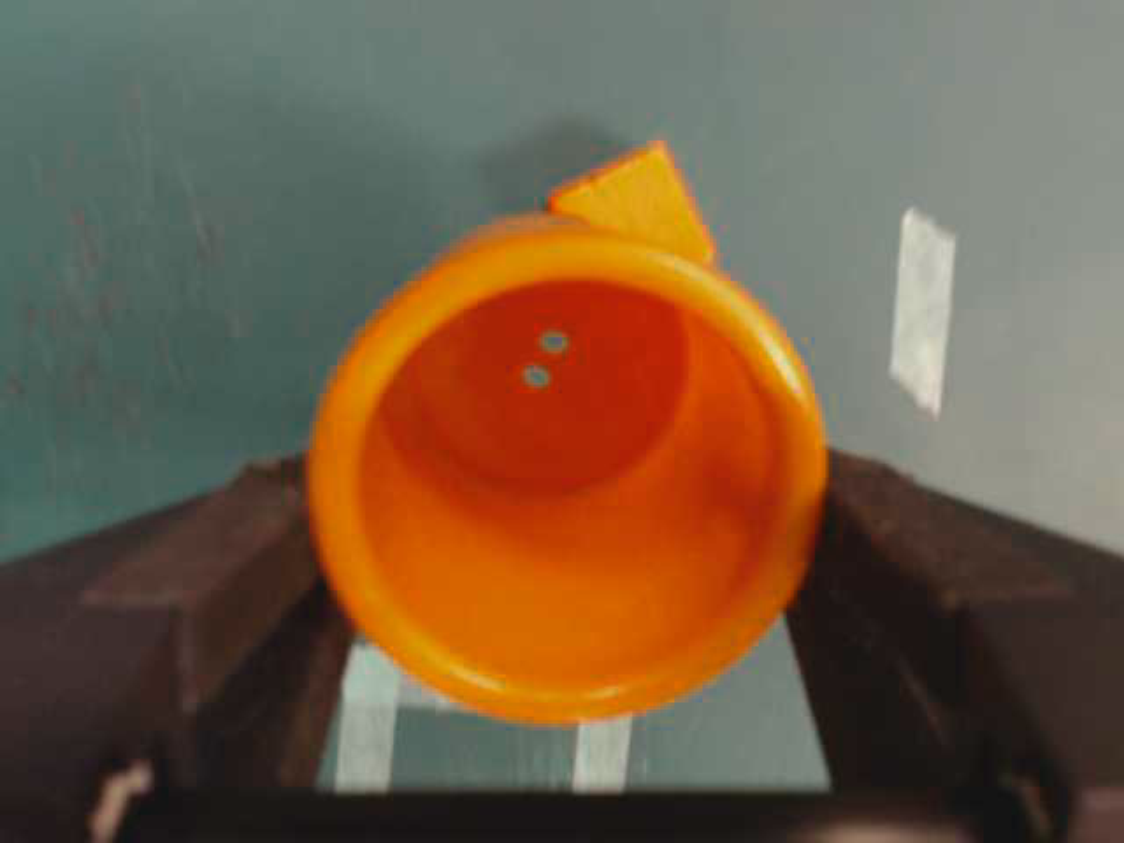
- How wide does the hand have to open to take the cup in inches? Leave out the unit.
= 2.2
